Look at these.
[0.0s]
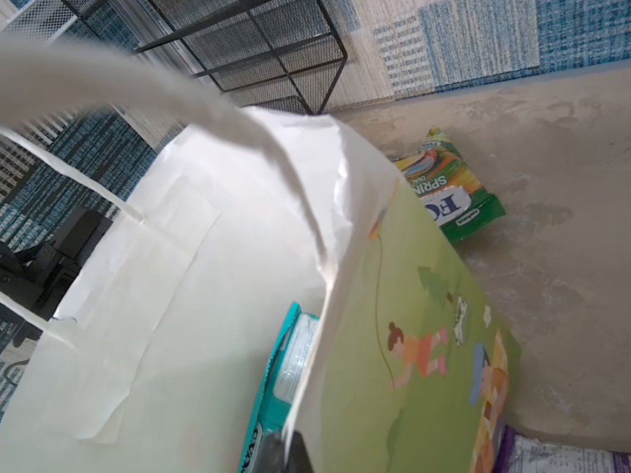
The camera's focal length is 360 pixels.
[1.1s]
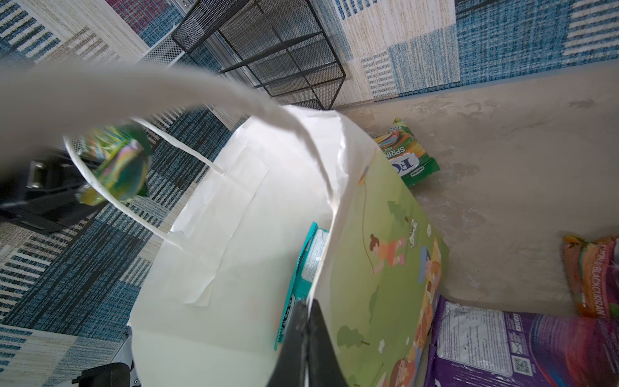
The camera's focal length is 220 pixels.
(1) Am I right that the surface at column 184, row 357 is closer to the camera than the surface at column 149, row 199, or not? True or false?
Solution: true
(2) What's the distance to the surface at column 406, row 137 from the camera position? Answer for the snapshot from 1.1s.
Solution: The surface at column 406, row 137 sits about 0.393 metres away.
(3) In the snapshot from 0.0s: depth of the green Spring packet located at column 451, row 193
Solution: The green Spring packet located at column 451, row 193 sits about 0.398 metres away.
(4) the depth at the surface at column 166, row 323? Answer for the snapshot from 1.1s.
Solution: Looks like 0.196 metres.
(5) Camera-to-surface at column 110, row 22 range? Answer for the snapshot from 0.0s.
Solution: That's 0.677 metres.
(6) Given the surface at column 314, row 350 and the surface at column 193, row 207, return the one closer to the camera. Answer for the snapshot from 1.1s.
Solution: The surface at column 314, row 350 is closer to the camera.
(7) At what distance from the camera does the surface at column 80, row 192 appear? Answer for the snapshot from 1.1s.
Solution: About 0.233 metres.
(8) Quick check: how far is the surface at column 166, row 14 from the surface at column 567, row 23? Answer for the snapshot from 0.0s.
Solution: 0.634 metres or so.
